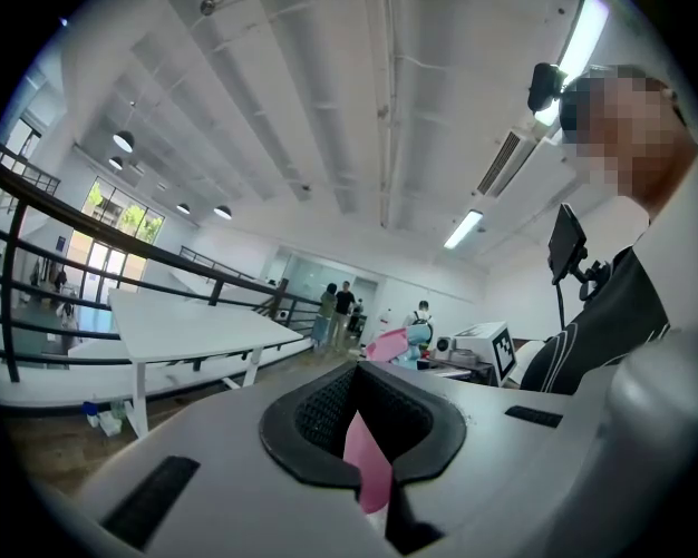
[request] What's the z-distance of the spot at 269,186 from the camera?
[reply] 193.0 inches
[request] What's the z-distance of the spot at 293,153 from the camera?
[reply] 132.3 inches
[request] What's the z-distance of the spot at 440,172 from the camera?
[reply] 96.5 inches
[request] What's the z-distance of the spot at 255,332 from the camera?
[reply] 44.2 inches
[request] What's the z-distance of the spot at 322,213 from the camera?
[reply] 201.4 inches
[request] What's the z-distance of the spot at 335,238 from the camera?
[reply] 191.5 inches
